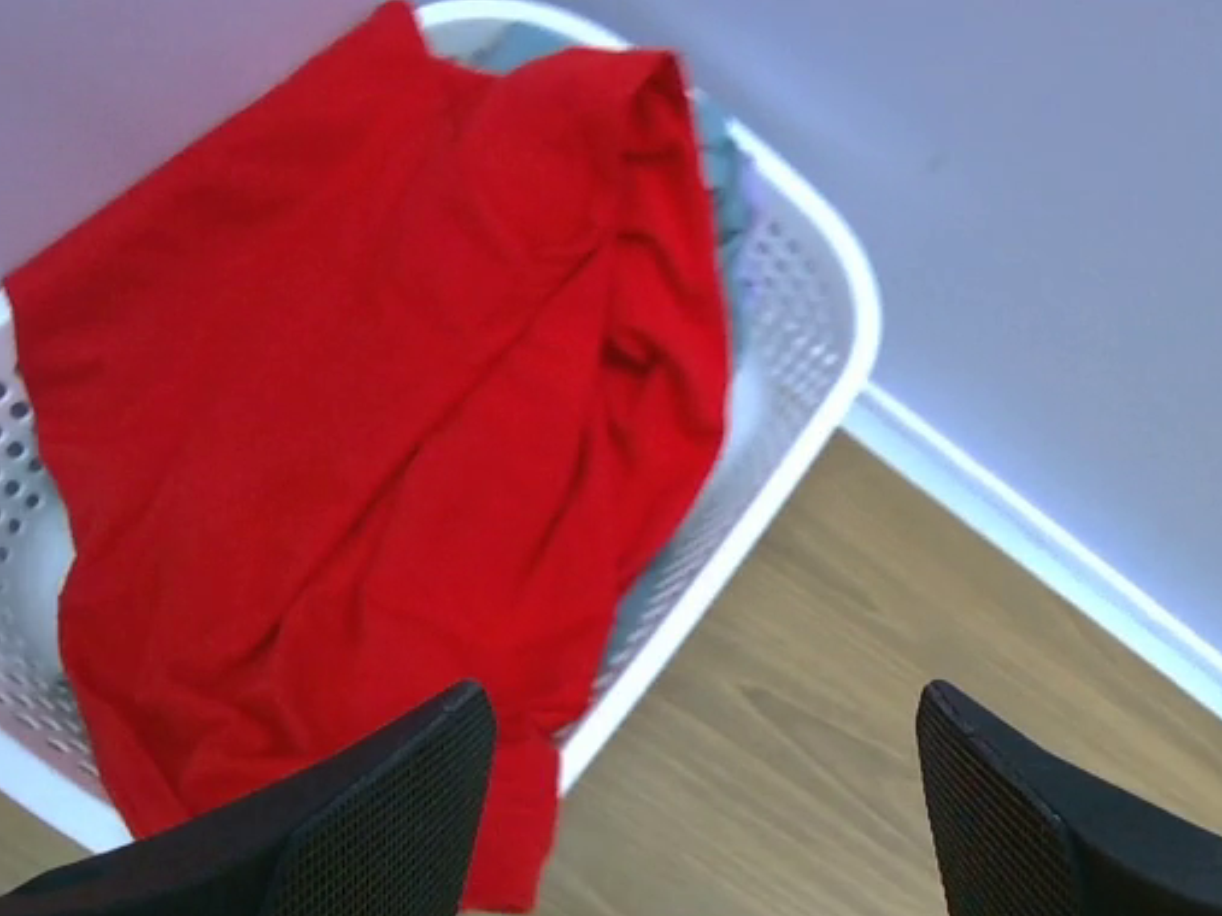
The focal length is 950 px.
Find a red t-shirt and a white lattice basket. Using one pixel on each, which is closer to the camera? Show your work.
Red t-shirt: at (372, 432), depth ≈ 33.0 cm
White lattice basket: at (811, 300), depth ≈ 41.0 cm
Depths: 33.0 < 41.0
Answer: red t-shirt
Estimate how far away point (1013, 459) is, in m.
0.480
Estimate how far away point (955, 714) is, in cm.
12.9
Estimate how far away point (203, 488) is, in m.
0.320
